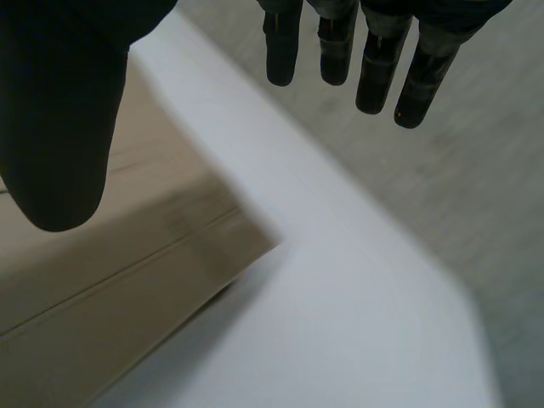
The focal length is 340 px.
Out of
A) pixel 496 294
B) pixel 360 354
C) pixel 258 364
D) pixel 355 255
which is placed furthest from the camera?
pixel 496 294

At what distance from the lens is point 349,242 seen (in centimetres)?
49.5

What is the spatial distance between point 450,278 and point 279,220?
396mm

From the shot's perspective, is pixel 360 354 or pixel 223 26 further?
pixel 223 26

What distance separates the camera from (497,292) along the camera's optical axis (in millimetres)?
617

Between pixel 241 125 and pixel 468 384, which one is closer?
pixel 468 384

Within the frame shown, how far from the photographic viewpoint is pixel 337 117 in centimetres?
63.0

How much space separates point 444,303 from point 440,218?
15.3 centimetres

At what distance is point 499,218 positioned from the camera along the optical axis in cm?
57.8

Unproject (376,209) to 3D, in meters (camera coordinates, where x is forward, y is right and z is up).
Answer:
(0.631, 0.203, -0.016)

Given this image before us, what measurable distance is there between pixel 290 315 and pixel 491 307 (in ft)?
1.675

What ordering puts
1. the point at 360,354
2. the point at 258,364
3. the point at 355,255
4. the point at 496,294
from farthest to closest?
the point at 496,294 → the point at 355,255 → the point at 360,354 → the point at 258,364

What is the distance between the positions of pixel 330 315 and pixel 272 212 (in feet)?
0.510

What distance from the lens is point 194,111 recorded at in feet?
1.684

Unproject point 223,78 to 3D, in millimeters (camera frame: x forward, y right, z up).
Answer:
(619, -83, 227)

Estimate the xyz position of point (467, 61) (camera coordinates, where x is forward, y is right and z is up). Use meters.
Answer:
(0.526, 0.314, 0.221)

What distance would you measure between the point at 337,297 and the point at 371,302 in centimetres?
6.5

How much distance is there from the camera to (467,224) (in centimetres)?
60.1

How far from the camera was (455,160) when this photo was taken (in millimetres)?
576

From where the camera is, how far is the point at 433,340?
1.502 feet

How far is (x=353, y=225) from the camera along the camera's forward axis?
54.0 centimetres

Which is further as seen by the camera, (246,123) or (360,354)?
(246,123)

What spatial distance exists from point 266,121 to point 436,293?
417mm
